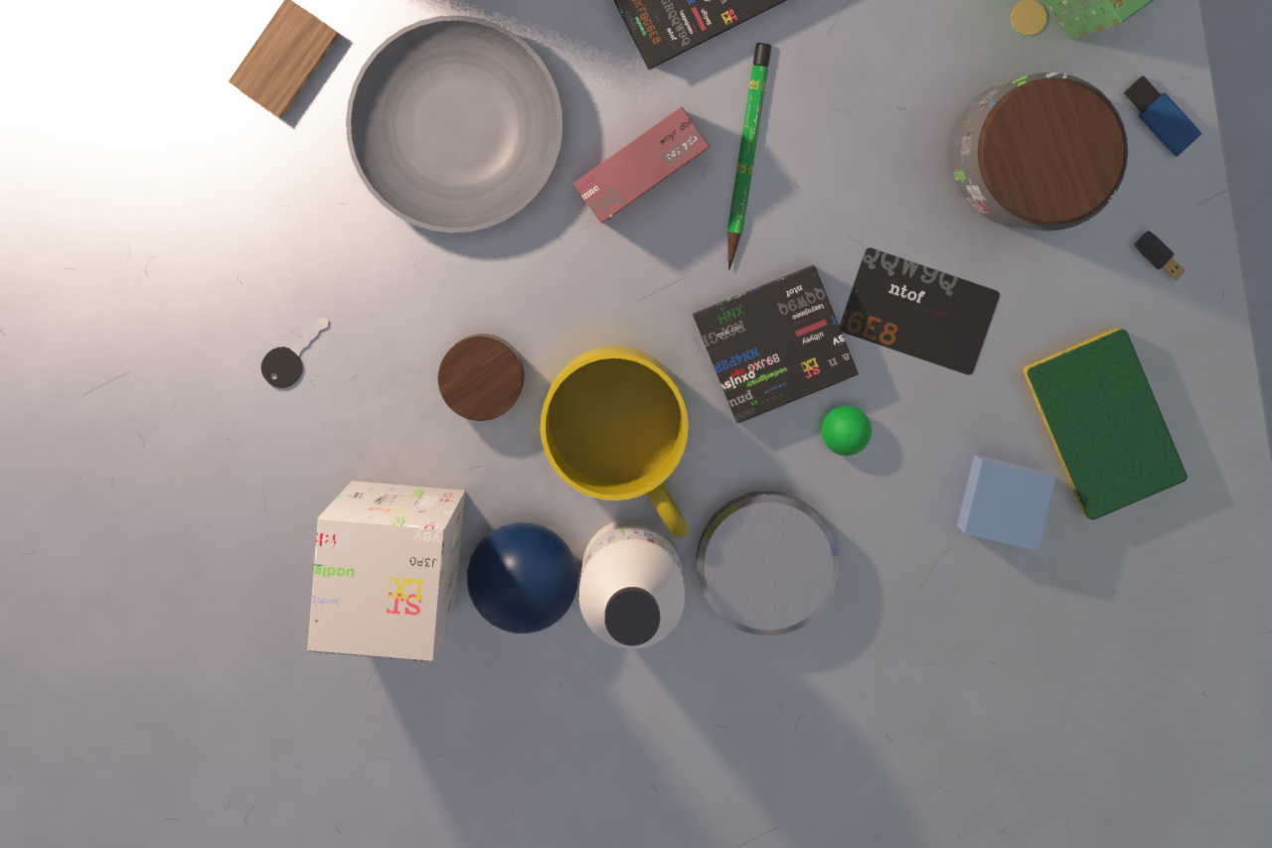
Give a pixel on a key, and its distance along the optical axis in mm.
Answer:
(289, 358), 1960 mm

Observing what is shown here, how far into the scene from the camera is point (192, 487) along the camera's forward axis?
1.969 metres

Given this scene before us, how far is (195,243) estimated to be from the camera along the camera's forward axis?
1958mm

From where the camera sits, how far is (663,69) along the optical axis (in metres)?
1.951

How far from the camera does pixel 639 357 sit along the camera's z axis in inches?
74.06

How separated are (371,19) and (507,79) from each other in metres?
0.090

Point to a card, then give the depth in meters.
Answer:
[919,311], 1.962 meters

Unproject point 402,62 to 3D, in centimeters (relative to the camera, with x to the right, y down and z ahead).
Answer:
(-13.9, -21.6, 193.7)

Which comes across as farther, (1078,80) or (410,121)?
(410,121)

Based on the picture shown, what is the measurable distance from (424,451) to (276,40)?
0.860 feet

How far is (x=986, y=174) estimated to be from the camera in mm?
1818

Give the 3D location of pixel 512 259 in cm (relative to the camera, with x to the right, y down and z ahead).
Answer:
(-7.5, -9.9, 195.9)

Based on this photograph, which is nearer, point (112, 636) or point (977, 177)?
point (977, 177)

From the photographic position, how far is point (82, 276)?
195.9 centimetres

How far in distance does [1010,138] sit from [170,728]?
2.047ft

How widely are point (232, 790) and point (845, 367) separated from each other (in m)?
0.454

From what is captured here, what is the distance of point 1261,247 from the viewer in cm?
289.6

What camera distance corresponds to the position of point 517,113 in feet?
6.391
